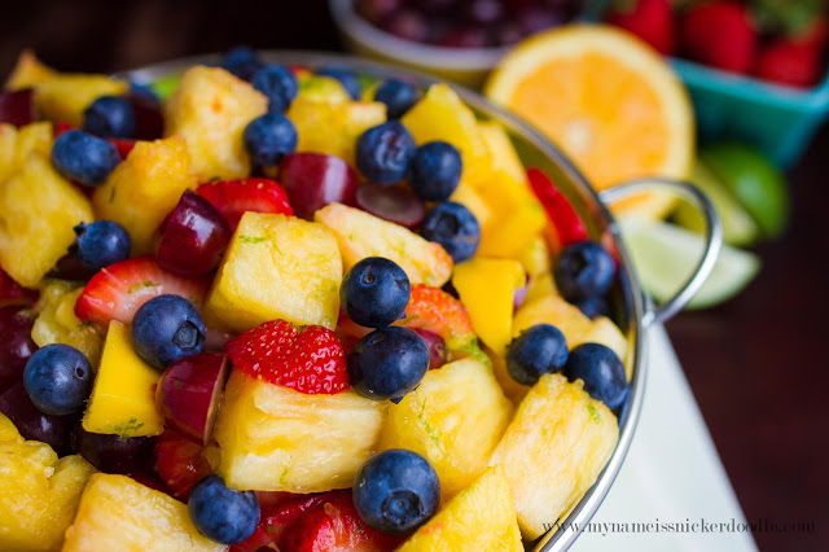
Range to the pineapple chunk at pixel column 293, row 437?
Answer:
Around 23.7 centimetres
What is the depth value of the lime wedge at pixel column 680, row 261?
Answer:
Around 35.9 centimetres
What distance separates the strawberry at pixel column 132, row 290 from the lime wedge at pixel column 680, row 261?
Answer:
Around 18.3 centimetres
